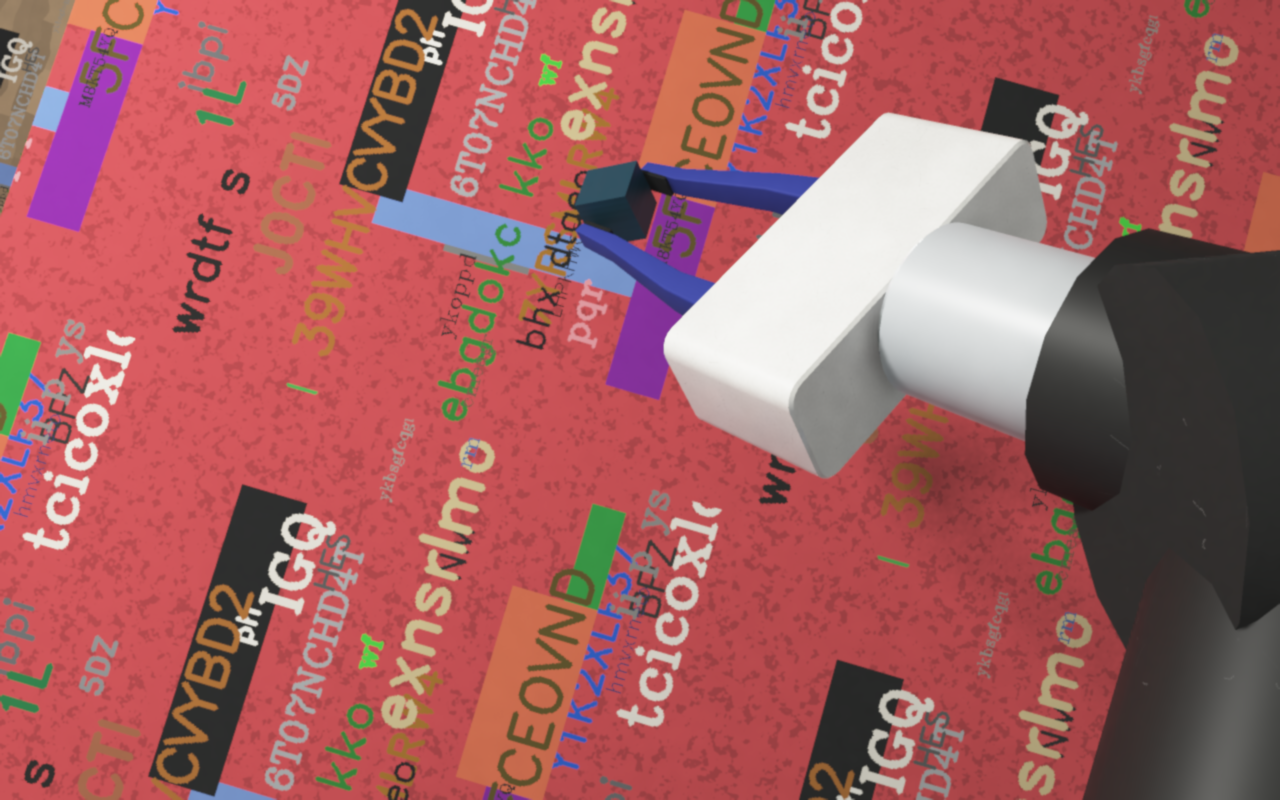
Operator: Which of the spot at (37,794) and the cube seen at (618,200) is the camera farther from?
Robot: It would be the spot at (37,794).
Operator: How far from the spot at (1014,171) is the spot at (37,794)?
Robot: Estimated: 55.9 centimeters.
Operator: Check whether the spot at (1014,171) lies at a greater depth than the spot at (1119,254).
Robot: Yes.
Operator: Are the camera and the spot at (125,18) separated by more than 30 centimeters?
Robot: Yes.
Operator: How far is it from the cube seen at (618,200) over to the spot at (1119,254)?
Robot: Best guess: 21.2 centimeters.
